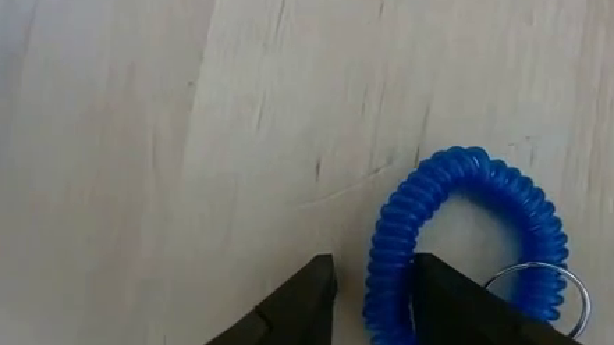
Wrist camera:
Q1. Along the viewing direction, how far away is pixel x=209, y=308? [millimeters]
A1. About 92 mm.

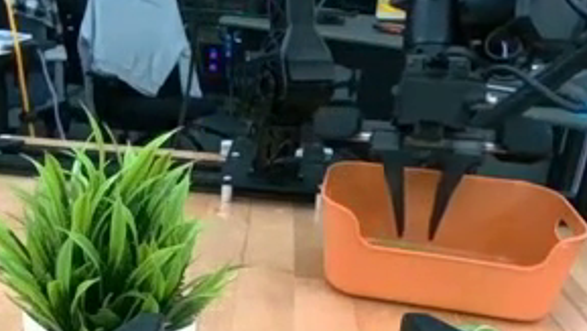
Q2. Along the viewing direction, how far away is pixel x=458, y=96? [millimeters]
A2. About 490 mm.

